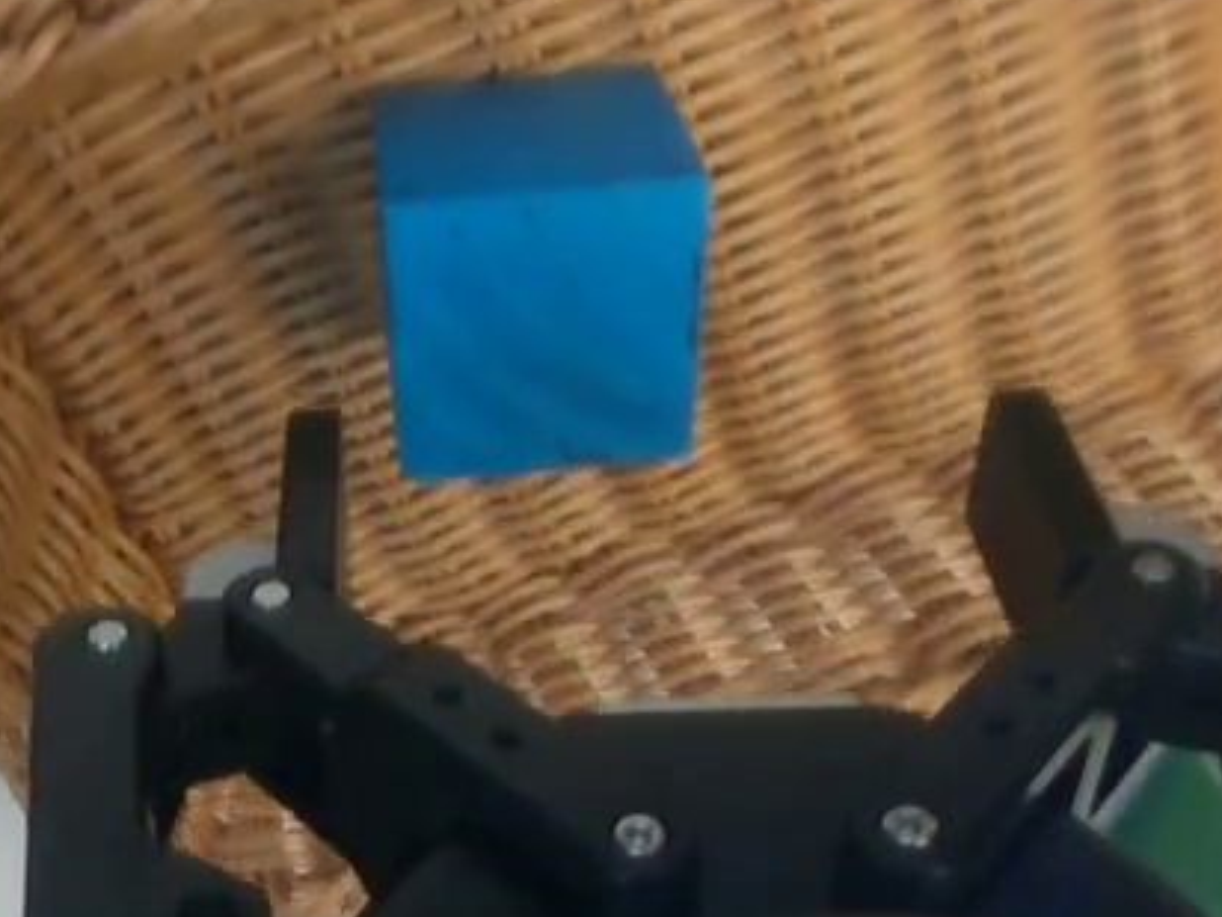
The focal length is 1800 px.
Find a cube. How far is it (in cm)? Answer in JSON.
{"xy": [544, 274], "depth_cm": 27.8}
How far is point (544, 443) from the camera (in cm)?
29.6
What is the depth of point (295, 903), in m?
0.364
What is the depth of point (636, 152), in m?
0.282
